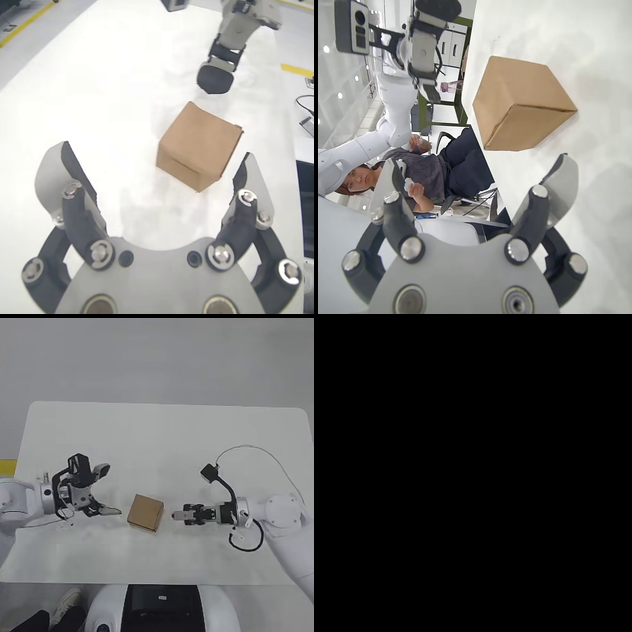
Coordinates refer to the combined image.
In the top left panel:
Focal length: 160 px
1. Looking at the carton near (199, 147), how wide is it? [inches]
3.3
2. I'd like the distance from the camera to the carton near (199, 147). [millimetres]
195
